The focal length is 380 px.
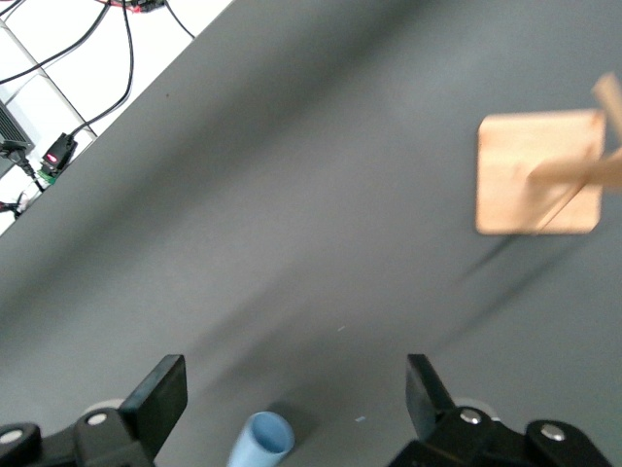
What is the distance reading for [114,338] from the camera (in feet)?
2.244

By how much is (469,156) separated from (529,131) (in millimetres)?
84

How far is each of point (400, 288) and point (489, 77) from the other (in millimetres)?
333

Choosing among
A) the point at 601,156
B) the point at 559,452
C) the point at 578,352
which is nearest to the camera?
the point at 559,452

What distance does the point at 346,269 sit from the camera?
60.0 cm

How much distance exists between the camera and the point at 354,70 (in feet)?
1.826

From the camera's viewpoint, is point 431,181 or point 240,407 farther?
point 240,407

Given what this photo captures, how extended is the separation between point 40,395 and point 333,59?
823 mm

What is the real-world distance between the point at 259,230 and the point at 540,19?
501mm

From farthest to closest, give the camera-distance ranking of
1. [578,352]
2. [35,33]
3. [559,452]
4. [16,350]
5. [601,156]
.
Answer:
[16,350] → [35,33] → [578,352] → [601,156] → [559,452]

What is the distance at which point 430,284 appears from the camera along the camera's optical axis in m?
0.582

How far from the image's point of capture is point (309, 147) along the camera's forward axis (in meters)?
0.583

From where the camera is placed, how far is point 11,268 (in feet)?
2.291

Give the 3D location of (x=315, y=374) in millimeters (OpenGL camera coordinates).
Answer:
(3, -234, -632)

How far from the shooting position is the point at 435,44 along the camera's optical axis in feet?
1.752

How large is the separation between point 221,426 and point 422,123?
2.029 ft

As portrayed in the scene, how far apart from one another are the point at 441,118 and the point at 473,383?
414 mm

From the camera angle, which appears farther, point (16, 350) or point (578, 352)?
point (16, 350)

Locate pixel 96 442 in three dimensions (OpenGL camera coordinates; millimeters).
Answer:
(-55, -53, -95)

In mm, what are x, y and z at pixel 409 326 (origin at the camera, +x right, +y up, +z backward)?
(152, -145, -596)

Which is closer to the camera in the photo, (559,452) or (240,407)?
(559,452)

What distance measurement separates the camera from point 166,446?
699 millimetres

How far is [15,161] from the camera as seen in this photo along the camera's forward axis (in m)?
0.662
